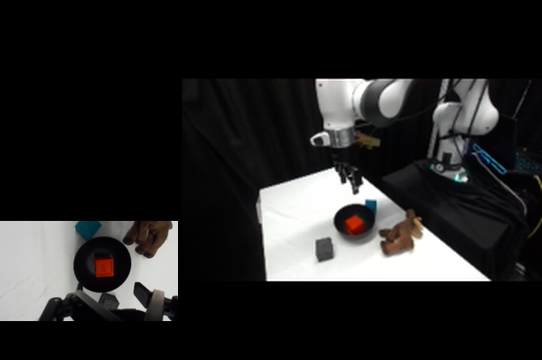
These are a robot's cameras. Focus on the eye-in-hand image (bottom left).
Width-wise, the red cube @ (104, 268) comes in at 56 millimetres.
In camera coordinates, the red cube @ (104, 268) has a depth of 306 millimetres.
